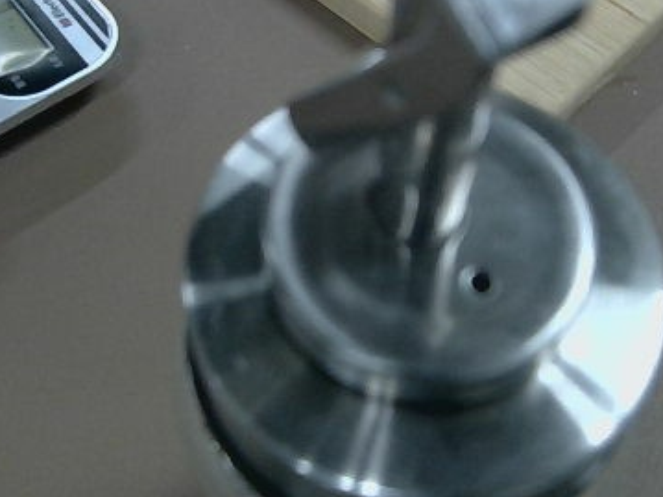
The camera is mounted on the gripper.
Work out how far point (x=593, y=289) is from the camera's viewpoint. (Unit: millimeters)
87
Work out how far point (x=394, y=470) is from the camera's viewpoint. (Unit: millimeters)
81
Work out how far point (x=433, y=89) is from the camera's viewpoint. (Unit: millimeters)
62
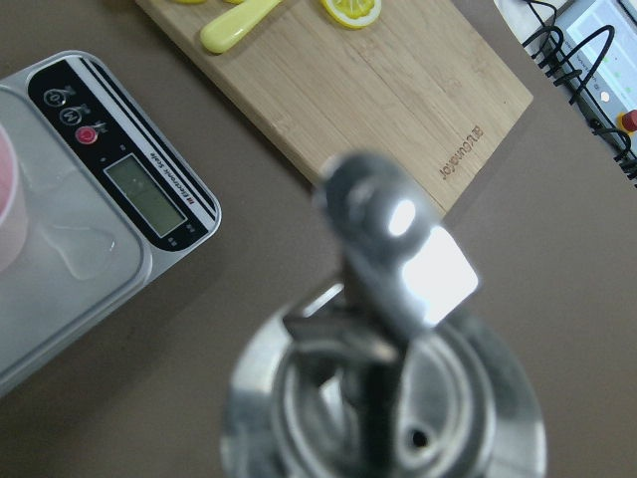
Work out how far point (x=262, y=400) is from the camera's viewpoint. (Unit: millimeters)
190
Work out how far point (x=169, y=374) is from the camera's viewpoint. (Unit: millimeters)
291
Work out how far point (x=393, y=259) is from the camera's viewpoint. (Unit: millimeters)
151
